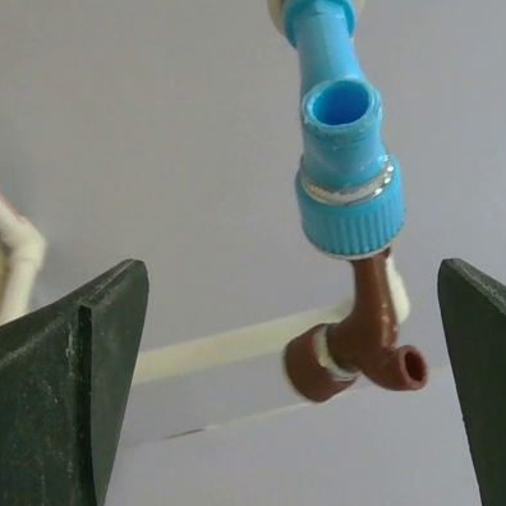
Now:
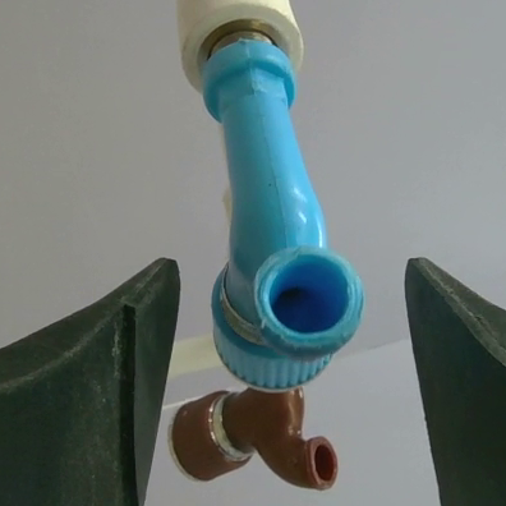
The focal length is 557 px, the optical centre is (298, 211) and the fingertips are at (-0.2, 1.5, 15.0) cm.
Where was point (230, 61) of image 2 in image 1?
out of view
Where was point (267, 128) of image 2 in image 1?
[327, 37]
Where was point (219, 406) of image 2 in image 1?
[322, 336]
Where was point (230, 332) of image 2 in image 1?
[313, 202]
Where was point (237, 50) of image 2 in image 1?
out of view
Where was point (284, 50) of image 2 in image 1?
out of view
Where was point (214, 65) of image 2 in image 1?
[288, 2]
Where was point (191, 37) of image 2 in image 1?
out of view
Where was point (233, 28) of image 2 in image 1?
out of view
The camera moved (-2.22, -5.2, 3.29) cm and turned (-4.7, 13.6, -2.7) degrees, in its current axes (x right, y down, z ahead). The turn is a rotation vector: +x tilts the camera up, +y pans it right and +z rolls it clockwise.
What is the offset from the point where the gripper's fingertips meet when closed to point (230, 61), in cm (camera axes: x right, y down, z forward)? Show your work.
In image 1: out of view, so can't triangulate
Estimated depth ≈ 15.5 cm
Right of the camera = (x − centre x) × depth / focal length = (230 − 298) × 15.5 / 557 = -1.9 cm
Down from the camera = (y − centre y) × depth / focal length = (61 − 211) × 15.5 / 557 = -4.2 cm
From the fingertips = (right, down, depth) − fingertips = (-1.9, -4.2, 15.5) − (-0.2, 1.5, 15.0) = (-1.7, -5.7, 0.5) cm
Between the fingers? no
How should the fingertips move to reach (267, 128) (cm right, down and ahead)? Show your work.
In image 1: (327, 37)
Lens distortion: small
Corrected for the turn = (327, 37) rotated by (4.7, -13.6, 2.7) degrees = (202, -19)
Parallax in y = -19 − 128 = -147 px
Pixels from centre = -19 − 211 = -230 px
Depth = (focal length × move down − pixels from centre × move ahead) / parallax = (557 × (-5.2) − (-230) × 3.29) / (-147) = (-2896.4 − (-756.7)) / (-147) = -2139.7 / (-147) = 14.6 cm
Right of the camera = (x − centre x) × depth / focal length = (267 − 298) × 14.6 / 557 = -0.8 cm
Down from the camera = (y − centre y) × depth / focal length = (128 − 211) × 14.6 / 557 = -2.2 cm
From the fingertips = (right, down, depth) − fingertips = (-0.8, -2.2, 14.6) − (-0.2, 1.5, 15.0) = (-0.6, -3.7, -0.4) cm
Between the fingers? no
